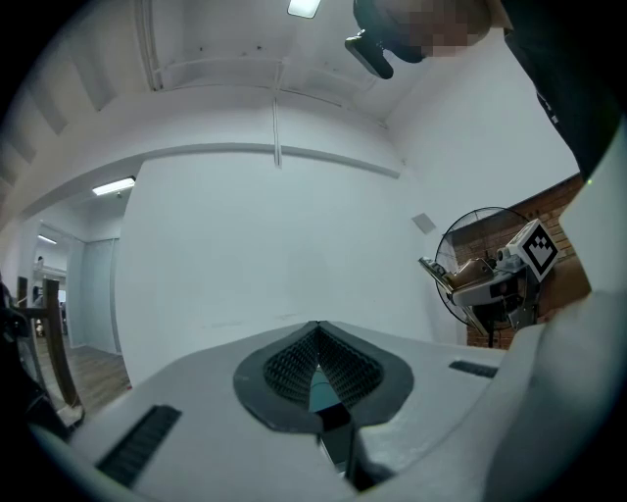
Looking at this photo, what's the depth of point column 355, row 225? Answer in a sentence.
Answer: Looking through the camera, point column 355, row 225 is about 101.8 cm away.
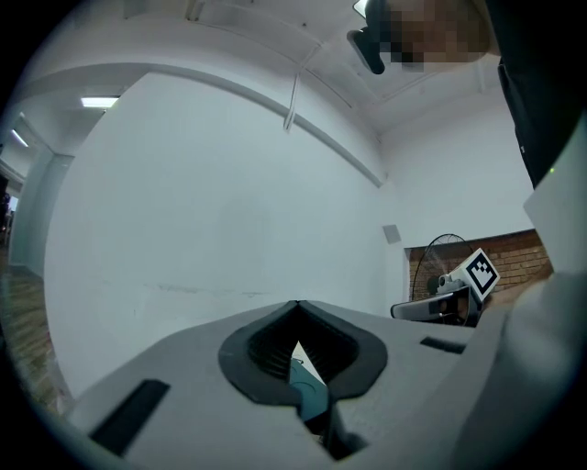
Looking at this photo, what's the depth of point column 250, row 251? Answer in a sentence.
Answer: Looking through the camera, point column 250, row 251 is about 57.3 cm away.
